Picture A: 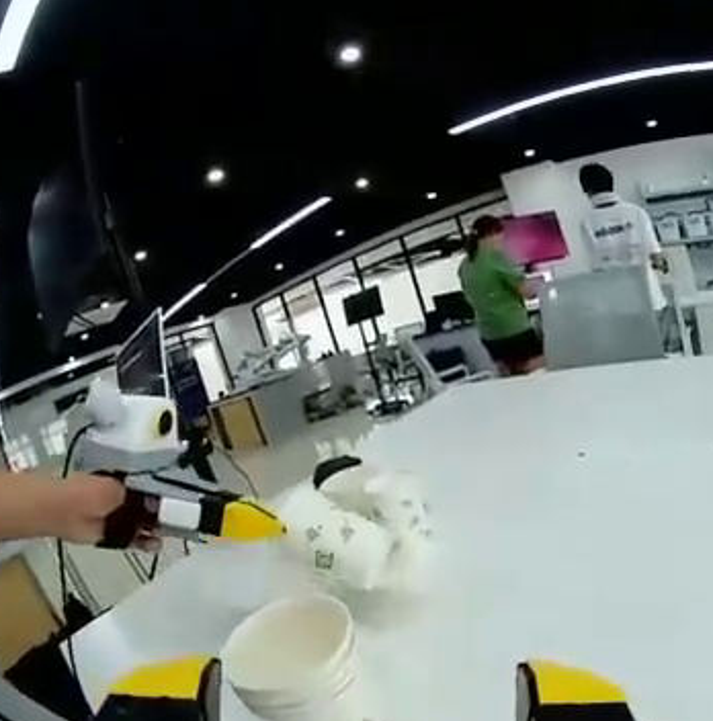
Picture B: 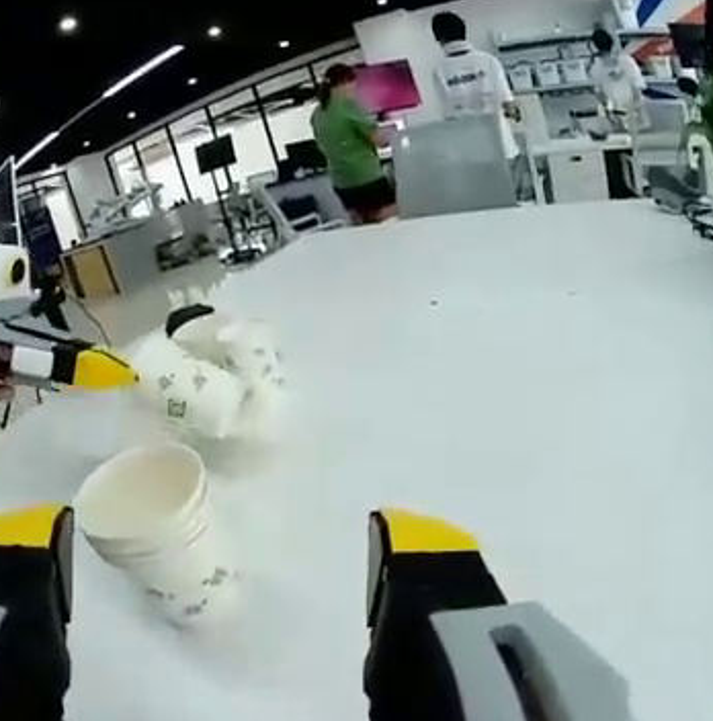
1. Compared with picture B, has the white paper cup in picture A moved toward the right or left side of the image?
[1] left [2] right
[2]
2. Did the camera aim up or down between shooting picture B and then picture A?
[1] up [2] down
[1]
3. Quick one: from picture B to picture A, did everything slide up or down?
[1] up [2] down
[2]
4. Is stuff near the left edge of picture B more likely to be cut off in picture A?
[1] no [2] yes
[1]
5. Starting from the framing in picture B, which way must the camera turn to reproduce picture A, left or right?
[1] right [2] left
[2]
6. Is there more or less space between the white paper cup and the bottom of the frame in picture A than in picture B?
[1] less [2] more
[1]
